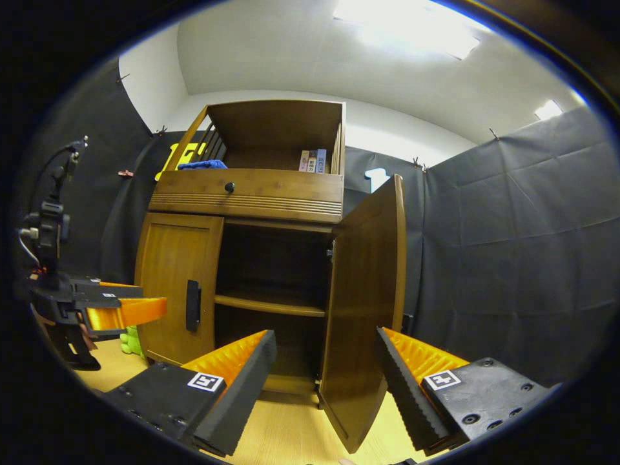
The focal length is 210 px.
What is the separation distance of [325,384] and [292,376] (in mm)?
213

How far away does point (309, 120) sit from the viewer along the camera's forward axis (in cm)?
75.2

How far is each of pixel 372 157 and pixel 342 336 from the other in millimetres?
1218

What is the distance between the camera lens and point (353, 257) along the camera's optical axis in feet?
1.08

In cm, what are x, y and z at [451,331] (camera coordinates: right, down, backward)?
(67.9, 54.5, -71.6)

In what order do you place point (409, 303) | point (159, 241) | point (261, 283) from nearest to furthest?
point (159, 241)
point (261, 283)
point (409, 303)

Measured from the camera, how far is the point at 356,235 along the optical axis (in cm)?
32.7

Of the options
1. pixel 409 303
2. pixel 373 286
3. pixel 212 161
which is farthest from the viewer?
pixel 409 303

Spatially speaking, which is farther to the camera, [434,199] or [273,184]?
[434,199]

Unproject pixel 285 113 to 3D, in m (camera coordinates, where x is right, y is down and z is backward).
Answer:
(-0.109, -0.560, -0.722)

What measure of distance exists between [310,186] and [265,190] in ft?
0.37

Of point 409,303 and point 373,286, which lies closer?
point 373,286

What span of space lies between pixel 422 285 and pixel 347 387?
3.157ft

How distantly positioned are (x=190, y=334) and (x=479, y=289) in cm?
110.1

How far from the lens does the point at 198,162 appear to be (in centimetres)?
57.4

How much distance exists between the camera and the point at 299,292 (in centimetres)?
75.2

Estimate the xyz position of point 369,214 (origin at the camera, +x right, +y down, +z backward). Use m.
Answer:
(0.086, -0.030, -0.288)

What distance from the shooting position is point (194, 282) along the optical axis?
1.322 feet

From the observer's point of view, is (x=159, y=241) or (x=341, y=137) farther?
(x=341, y=137)

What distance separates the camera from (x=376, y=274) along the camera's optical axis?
0.24 m

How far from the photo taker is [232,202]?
1.588 ft

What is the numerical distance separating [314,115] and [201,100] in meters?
1.98

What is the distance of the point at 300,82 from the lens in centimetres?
168.2
